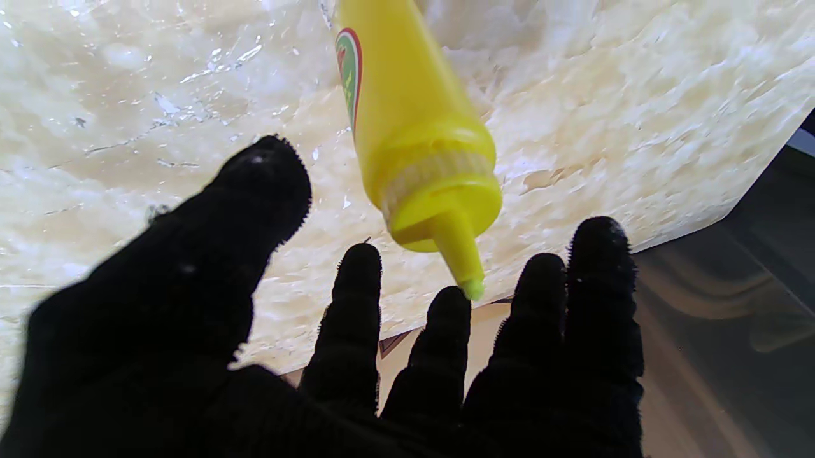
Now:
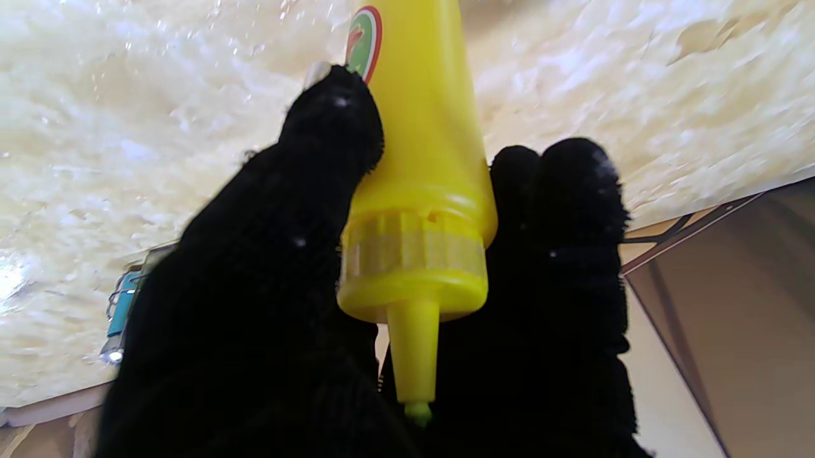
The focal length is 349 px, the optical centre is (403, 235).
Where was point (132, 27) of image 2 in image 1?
[86, 192]
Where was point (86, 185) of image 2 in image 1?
[23, 297]
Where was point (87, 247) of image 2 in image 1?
[14, 344]
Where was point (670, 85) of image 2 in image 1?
[525, 205]
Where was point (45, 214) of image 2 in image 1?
out of view
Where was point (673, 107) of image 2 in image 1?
[531, 217]
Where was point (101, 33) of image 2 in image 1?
[56, 196]
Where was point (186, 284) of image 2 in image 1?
on the gripper
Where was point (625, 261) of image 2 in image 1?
hidden
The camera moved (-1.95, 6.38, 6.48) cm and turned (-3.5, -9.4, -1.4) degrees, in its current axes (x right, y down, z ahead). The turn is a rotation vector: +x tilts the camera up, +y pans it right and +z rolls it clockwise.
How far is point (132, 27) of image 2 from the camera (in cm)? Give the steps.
Match in image 1: (86, 192)
Lens distortion: small
Corrected for the turn = (86, 192) rotated by (3.5, 9.4, 1.4) degrees = (177, 170)
Shift in y = 170 - 27 = 143 px
Pixels from centre = 170 - 235 = -65 px
Depth = (focal length * move down - pixels from centre * move ahead) / shift = (349 * 6.38 - (-65) * 6.48) / 143 = (2226.62 - (-421.2)) / 143 = 2647.82 / 143 = 18.5 cm
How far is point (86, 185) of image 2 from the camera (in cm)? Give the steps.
Match in image 1: (23, 297)
Lens distortion: too large to triangulate
Depth by eye ~ 26.4 cm
